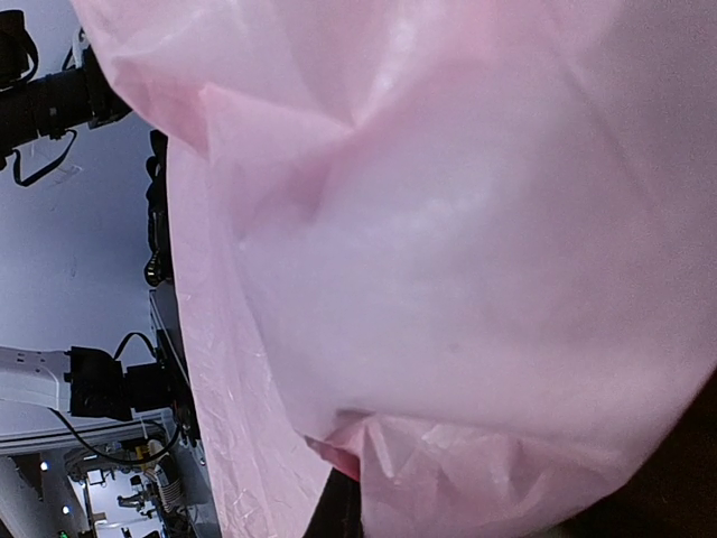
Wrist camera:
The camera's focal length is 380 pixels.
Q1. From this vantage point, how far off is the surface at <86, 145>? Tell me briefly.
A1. Maybe 45.3 cm.

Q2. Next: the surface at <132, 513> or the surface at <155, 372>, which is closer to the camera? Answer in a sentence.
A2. The surface at <155, 372> is closer.

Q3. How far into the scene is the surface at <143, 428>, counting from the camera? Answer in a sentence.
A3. That's 63.3 cm.

